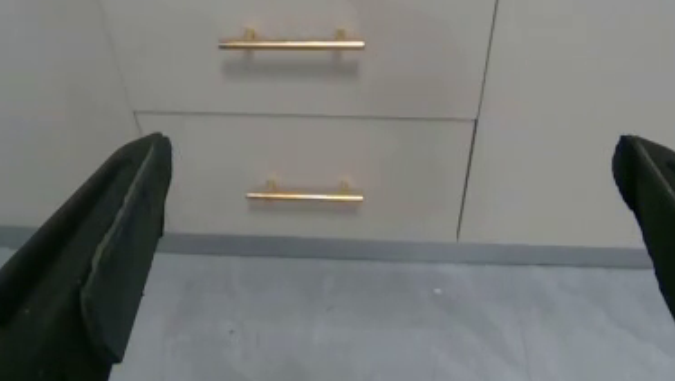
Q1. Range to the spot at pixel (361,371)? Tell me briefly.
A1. Estimated at 79.3 centimeters.

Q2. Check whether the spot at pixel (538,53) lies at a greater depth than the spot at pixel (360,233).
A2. no

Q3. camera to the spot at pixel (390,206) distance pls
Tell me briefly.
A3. Close to 82.6 centimeters.

